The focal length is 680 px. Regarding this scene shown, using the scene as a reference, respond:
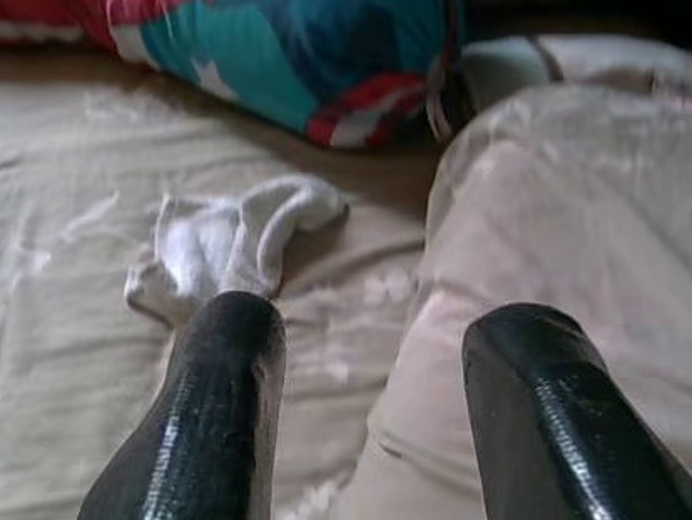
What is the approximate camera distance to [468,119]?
68.9cm

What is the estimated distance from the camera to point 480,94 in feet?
2.308

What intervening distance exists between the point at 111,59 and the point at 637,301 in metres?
0.709

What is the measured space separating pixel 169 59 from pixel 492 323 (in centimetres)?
72.6

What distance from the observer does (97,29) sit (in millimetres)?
805

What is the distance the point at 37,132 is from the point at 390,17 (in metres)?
0.425

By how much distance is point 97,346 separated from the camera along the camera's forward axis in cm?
54.0

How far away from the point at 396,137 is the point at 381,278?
0.175 metres

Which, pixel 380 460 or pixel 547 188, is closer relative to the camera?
pixel 380 460

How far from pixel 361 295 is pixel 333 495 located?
0.611ft

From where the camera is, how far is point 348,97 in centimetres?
62.9

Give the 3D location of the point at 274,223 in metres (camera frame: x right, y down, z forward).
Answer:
(-0.063, -0.032, 0.604)

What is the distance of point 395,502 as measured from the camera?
327 mm

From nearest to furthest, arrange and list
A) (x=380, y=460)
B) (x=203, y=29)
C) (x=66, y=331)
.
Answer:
(x=380, y=460) → (x=66, y=331) → (x=203, y=29)

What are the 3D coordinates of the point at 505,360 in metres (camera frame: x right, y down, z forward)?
(0.020, 0.012, 0.082)

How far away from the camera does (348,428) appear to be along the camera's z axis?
48.1 cm

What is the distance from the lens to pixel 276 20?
61.7cm

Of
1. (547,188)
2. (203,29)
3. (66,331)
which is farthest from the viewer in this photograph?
(203,29)

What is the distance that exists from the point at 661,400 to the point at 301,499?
23.2cm

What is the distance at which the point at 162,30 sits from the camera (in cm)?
72.2

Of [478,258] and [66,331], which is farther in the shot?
[66,331]

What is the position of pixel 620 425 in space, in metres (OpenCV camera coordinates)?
(0.028, 0.017, 0.067)

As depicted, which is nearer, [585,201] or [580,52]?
[585,201]
